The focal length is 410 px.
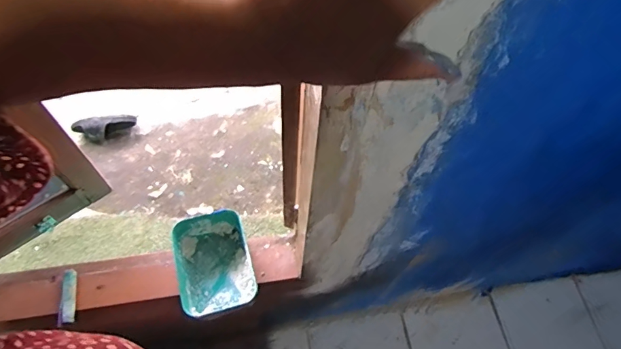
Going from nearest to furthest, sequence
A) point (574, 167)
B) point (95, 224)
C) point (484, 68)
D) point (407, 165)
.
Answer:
1. point (484, 68)
2. point (407, 165)
3. point (574, 167)
4. point (95, 224)

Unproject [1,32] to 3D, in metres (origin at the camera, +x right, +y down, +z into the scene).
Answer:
(-0.161, -0.074, 0.215)

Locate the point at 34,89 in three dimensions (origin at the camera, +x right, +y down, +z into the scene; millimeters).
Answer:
(-166, -51, 248)

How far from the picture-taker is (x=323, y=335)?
1274mm

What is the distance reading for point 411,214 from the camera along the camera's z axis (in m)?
0.62

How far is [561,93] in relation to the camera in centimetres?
40.8

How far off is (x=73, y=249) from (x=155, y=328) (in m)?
0.61

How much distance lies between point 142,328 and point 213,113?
3.140ft

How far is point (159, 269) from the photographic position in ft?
2.98

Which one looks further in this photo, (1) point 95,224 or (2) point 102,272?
(1) point 95,224

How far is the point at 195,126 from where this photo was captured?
1.68m

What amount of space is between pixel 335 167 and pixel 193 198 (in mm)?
1139

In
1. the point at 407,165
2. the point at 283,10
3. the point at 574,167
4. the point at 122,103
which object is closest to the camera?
the point at 283,10

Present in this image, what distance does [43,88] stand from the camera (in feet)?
0.82

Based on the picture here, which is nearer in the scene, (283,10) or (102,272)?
(283,10)

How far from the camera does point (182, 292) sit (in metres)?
0.80

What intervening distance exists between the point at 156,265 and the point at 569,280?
1333 mm

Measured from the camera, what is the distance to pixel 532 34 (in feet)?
1.07

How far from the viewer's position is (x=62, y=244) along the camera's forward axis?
1400mm

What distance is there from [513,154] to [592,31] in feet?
0.66

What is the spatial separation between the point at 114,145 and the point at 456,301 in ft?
4.52

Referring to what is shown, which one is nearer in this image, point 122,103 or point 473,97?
point 473,97

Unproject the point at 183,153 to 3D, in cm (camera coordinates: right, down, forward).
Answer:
(-49.7, -8.4, 162.0)
